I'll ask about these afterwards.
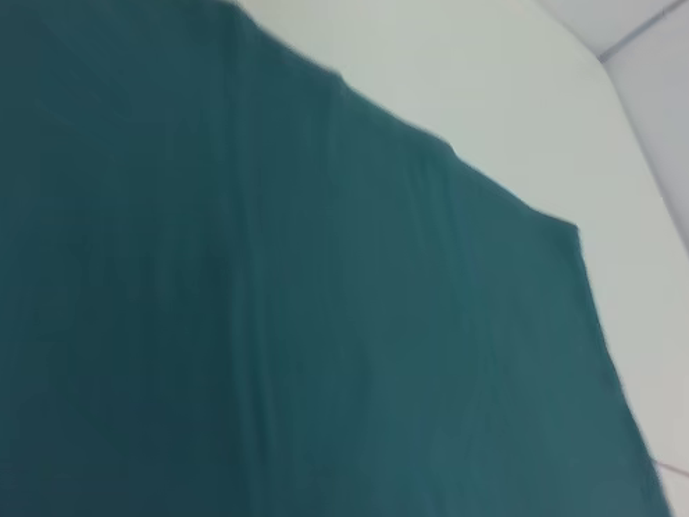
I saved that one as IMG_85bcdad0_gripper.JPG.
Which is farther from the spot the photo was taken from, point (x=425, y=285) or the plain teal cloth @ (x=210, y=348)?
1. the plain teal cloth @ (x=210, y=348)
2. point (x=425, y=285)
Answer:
2
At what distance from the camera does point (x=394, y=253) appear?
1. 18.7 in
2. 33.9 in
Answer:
1
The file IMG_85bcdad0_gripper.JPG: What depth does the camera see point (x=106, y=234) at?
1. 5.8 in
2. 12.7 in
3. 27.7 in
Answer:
2
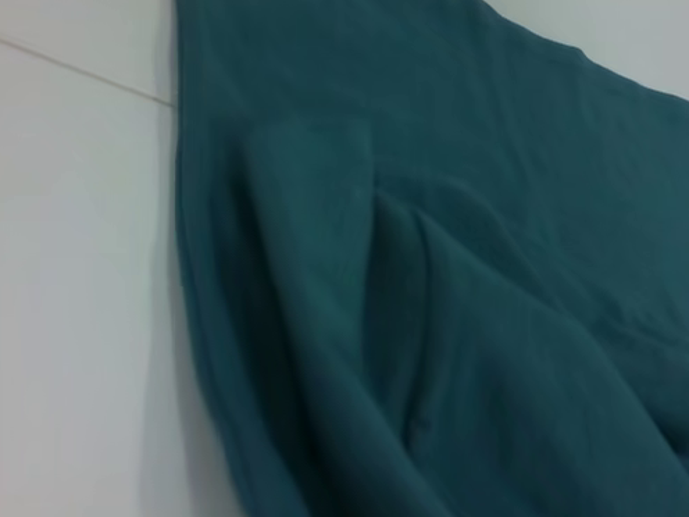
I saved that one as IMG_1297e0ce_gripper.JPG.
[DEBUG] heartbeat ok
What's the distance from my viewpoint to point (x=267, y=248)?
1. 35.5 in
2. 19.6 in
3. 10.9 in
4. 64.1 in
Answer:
3
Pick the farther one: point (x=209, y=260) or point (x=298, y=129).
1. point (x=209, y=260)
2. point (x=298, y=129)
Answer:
2
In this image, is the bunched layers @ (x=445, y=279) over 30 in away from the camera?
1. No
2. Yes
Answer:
1
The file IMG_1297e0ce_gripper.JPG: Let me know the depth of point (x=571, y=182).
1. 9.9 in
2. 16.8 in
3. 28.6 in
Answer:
2
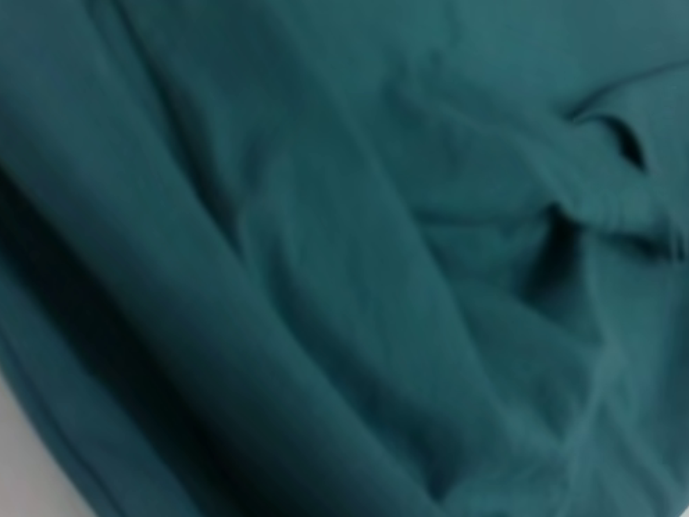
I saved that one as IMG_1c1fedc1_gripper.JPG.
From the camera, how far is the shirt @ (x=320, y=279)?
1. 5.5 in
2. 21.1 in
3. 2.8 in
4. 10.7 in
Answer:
4
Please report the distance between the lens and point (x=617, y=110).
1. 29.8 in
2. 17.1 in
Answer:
2
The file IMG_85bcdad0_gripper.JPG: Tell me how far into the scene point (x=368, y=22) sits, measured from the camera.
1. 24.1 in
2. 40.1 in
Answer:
1
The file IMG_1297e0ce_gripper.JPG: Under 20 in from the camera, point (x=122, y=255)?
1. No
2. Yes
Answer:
2
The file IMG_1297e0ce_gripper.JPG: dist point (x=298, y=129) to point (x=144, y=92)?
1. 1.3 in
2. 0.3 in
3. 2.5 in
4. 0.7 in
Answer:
3
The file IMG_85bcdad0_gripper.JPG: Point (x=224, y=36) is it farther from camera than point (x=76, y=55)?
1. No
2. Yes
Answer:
2
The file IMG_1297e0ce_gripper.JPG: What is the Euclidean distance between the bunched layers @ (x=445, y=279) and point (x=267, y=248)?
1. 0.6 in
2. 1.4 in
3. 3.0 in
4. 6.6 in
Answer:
3
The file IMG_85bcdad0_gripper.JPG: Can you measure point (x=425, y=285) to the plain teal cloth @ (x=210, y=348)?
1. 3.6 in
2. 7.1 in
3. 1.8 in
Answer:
2
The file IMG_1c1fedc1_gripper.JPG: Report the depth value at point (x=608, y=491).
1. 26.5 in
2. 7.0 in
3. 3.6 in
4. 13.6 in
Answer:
4
